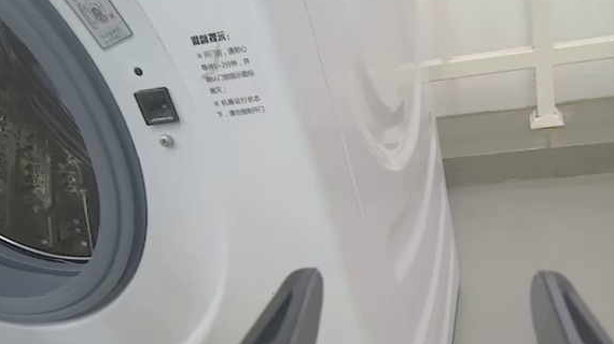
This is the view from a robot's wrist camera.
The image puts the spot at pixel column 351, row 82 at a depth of 40 cm.
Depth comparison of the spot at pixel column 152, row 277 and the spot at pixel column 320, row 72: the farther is the spot at pixel column 152, row 277.
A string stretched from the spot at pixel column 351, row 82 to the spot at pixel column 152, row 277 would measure 21 cm.
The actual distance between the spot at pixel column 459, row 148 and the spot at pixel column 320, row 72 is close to 88 cm.
